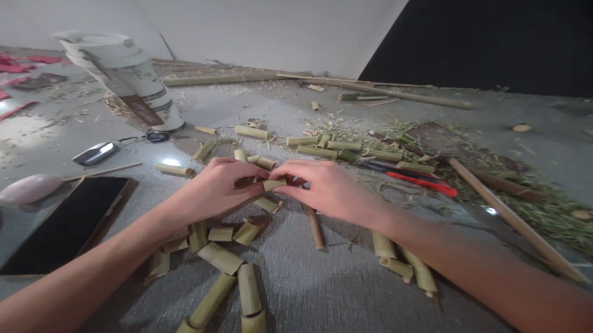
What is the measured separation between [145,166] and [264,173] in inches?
8.97

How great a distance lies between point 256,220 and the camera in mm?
223

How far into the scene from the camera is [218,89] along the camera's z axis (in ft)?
1.409

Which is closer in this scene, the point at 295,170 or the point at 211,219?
the point at 295,170

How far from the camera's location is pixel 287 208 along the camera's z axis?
24.3cm

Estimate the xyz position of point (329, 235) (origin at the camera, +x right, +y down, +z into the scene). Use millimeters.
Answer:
(47, 134, 230)

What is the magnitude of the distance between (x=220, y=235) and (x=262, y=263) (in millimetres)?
71

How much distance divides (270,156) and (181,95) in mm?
370

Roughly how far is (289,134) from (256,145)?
0.087m

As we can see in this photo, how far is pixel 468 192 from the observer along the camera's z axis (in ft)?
1.064

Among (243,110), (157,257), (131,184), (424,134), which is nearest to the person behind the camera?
(157,257)

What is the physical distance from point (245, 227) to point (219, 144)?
8.66 inches

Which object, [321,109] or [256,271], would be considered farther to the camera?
[321,109]

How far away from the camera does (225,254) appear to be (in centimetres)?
17.4

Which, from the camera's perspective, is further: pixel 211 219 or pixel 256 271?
pixel 211 219

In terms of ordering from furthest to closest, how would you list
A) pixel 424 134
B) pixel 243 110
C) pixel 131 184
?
1. pixel 424 134
2. pixel 243 110
3. pixel 131 184

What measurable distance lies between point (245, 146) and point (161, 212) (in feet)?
0.686

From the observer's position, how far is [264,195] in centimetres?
25.0

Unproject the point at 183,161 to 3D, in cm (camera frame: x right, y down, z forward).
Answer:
(-21.4, -1.4, 26.2)

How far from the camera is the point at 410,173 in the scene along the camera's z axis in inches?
12.47

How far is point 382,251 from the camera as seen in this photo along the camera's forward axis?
0.215 metres

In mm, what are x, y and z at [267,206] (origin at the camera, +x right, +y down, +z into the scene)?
(-45, 80, 226)

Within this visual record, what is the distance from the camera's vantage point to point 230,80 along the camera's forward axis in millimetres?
457
